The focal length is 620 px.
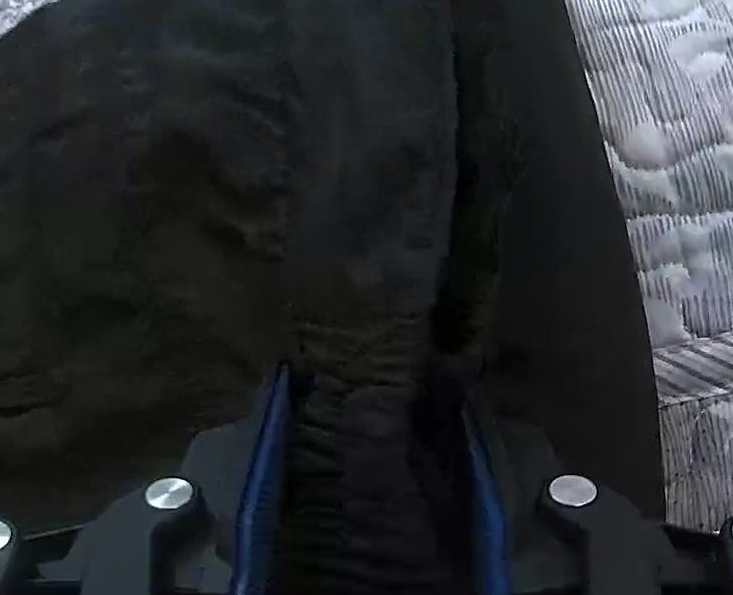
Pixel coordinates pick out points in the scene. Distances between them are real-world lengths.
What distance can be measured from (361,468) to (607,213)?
8.4 cm

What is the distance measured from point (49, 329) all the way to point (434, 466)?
10.3 cm

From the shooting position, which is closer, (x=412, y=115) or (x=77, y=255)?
(x=412, y=115)

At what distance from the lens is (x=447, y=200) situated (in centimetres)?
10.5

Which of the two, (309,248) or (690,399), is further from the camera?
(690,399)

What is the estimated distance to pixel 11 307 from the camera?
0.15 meters

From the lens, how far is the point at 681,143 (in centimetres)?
15.5

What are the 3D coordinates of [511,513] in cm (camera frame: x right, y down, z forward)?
(1.9, 3.0, 7.9)

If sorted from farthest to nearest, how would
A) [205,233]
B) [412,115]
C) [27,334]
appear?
[27,334]
[205,233]
[412,115]

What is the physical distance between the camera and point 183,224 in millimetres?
128

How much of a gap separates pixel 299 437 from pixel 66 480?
80mm

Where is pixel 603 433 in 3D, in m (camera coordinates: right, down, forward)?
(0.050, 0.030, 0.123)

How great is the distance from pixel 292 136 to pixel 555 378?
0.07 m

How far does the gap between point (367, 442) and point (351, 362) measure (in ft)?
0.05

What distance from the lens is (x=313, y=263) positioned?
0.11 metres

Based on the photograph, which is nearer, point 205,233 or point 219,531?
point 219,531

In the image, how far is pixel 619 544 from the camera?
0.222 feet

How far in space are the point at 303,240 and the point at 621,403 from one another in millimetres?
77

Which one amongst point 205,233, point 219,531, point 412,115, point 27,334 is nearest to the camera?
point 219,531

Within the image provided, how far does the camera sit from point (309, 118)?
0.11 meters

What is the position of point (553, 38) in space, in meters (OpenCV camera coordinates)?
(0.052, -0.070, 0.153)

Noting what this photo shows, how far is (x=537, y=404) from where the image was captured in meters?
0.12

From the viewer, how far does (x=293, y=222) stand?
114 millimetres
